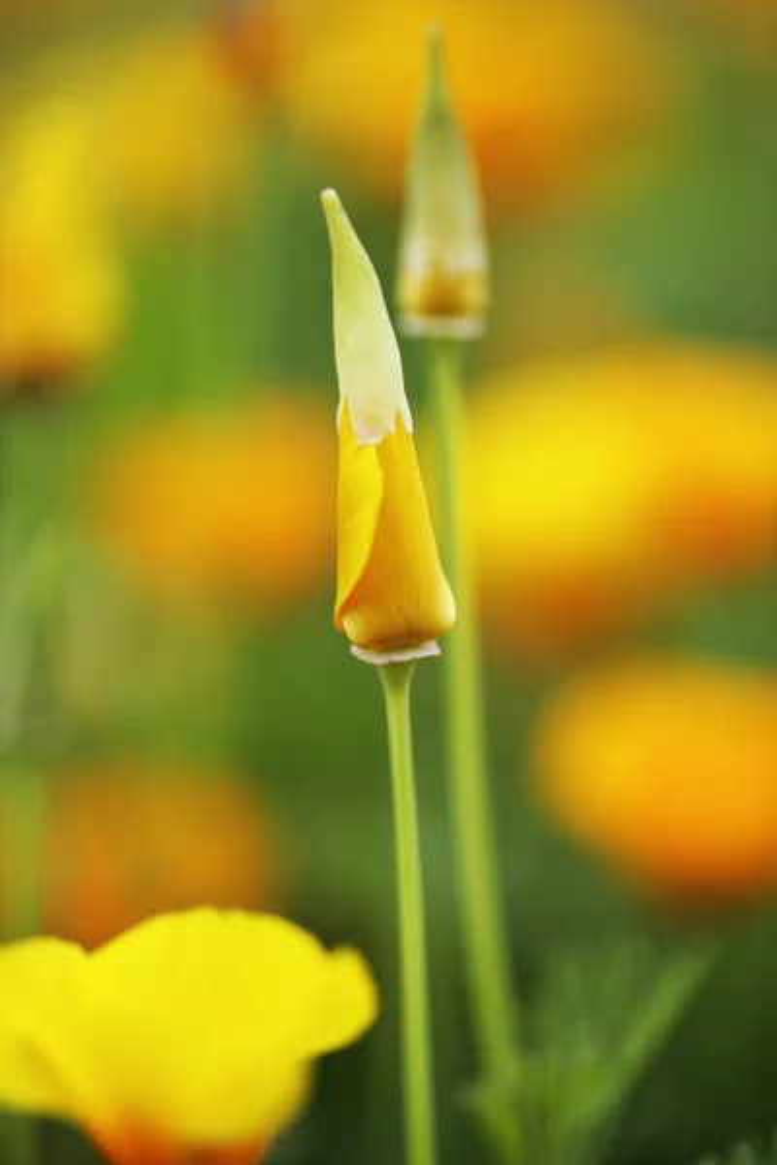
Question: need width of the blurred green stem at (471, 771)
Measure in centimetres.
Answer: 0.3

Question: What distance separates the blurred green stem at (471, 771) from the camera? Measure in centimetres.
Answer: 28.6

